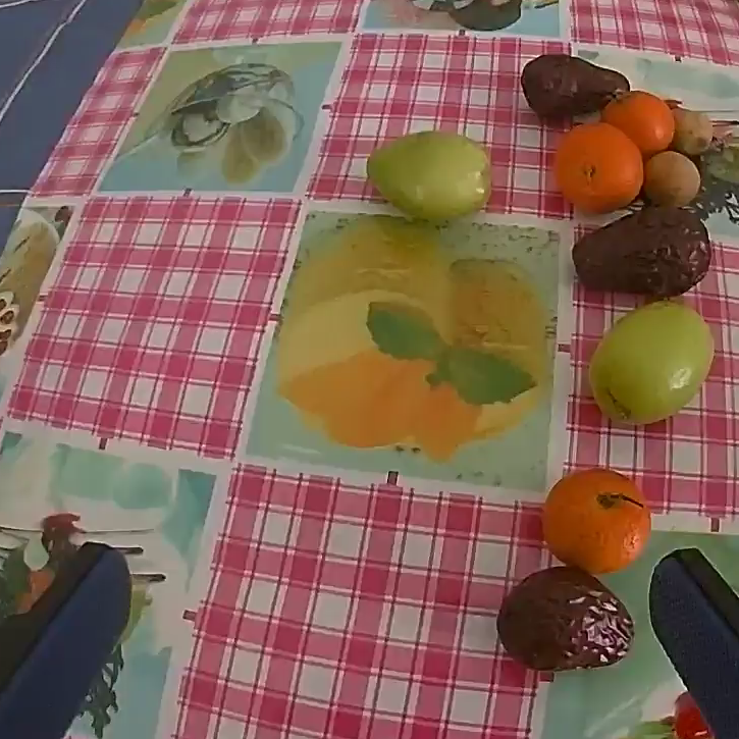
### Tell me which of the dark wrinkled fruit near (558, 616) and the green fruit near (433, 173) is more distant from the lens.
The green fruit

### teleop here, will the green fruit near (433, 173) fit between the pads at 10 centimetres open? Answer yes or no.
Yes

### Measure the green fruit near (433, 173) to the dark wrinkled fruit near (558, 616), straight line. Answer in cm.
Approximately 17.3 centimetres

